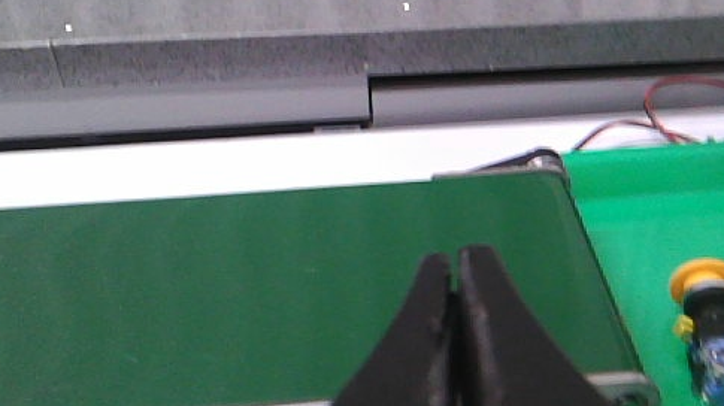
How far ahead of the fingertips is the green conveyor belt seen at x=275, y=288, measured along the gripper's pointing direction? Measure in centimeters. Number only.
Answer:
19.8
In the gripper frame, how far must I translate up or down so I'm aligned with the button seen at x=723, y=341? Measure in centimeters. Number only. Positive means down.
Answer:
+16.6
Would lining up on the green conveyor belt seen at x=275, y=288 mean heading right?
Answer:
no
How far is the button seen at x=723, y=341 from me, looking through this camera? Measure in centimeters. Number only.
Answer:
36.7
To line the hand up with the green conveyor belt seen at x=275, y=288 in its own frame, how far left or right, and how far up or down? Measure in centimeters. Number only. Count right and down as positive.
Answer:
-8.7, +13.3
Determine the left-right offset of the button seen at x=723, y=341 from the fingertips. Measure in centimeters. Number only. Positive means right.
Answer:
+13.1
